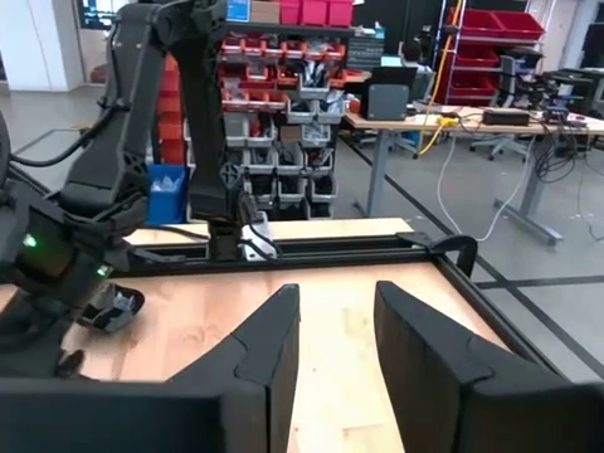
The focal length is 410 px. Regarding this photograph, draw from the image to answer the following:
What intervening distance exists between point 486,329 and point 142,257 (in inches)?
20.52

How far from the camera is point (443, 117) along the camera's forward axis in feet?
7.732

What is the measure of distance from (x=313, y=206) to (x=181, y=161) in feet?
3.020

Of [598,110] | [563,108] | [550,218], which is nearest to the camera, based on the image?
[563,108]

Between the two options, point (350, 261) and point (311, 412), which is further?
point (350, 261)

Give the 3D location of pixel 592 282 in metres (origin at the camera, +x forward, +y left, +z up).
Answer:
(2.342, -1.652, -0.320)

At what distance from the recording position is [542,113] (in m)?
2.574

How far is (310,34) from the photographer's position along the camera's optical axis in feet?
6.731

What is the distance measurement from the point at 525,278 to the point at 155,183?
2178 mm

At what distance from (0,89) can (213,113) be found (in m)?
6.214

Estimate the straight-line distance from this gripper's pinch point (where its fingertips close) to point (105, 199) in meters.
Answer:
0.320

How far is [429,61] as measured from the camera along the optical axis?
473.8 centimetres

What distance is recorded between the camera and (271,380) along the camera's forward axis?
0.060 meters

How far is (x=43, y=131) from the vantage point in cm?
396.6

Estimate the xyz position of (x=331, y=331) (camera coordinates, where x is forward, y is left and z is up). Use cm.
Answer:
(54.9, -3.9, -14.1)

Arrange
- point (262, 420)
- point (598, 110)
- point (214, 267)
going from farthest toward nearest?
1. point (598, 110)
2. point (214, 267)
3. point (262, 420)

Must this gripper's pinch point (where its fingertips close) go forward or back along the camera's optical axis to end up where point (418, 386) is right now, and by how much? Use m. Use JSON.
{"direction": "back", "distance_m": 0.033}

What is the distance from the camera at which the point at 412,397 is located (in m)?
0.080

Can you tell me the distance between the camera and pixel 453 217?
3064mm

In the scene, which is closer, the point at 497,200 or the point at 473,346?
the point at 473,346

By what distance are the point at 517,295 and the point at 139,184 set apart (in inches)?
88.48

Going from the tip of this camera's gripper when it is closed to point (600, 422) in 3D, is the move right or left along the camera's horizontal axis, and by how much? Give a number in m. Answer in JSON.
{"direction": "right", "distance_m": 0.019}

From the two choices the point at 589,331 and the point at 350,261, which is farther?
the point at 589,331

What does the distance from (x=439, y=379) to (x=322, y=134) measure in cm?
223.5

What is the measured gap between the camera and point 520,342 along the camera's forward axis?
1.742ft

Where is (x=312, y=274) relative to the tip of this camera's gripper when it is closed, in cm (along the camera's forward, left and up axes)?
(56.2, -0.9, -6.0)

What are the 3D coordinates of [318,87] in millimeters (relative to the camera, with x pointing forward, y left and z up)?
(2129, -86, 722)
